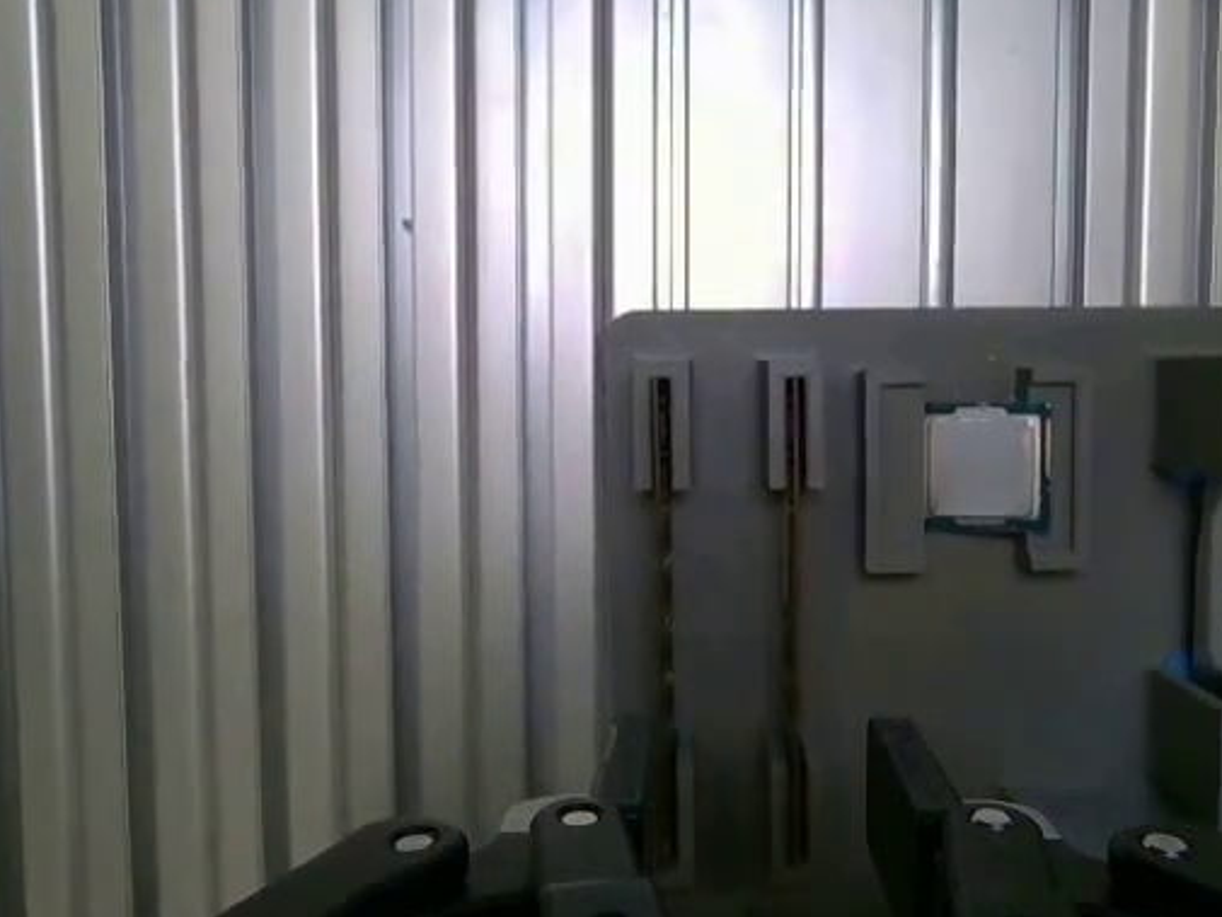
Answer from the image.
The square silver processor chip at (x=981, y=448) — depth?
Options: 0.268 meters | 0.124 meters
0.268 meters
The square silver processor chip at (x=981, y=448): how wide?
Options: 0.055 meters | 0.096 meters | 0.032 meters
0.032 meters
